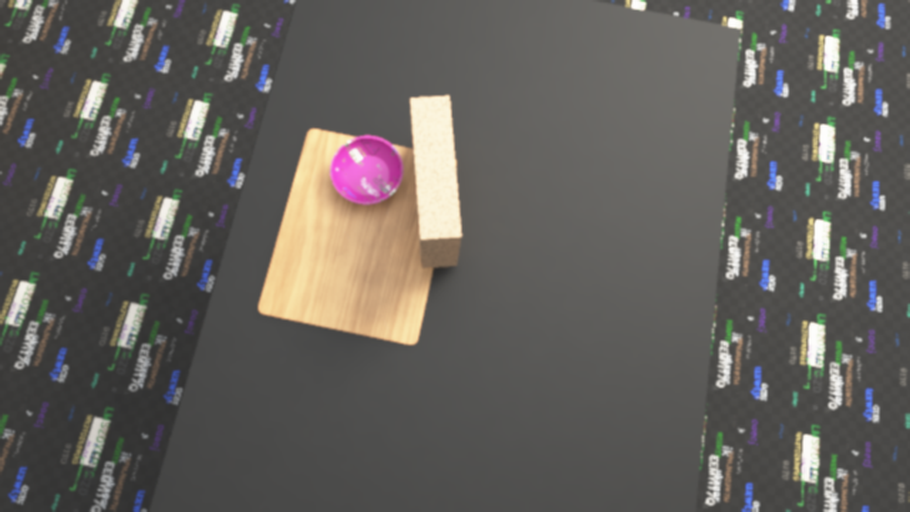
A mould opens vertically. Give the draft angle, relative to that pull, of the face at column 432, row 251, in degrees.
About 0°
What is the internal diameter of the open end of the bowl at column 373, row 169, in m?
About 0.102 m
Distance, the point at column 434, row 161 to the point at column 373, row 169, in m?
About 0.179 m
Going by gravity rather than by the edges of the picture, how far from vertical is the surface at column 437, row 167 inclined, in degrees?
About 90°
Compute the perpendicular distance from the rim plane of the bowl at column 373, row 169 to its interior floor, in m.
About 0.023 m
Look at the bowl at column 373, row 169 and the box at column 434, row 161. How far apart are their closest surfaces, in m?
About 0.017 m
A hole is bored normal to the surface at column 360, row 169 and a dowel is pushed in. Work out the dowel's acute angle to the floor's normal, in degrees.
About 0°
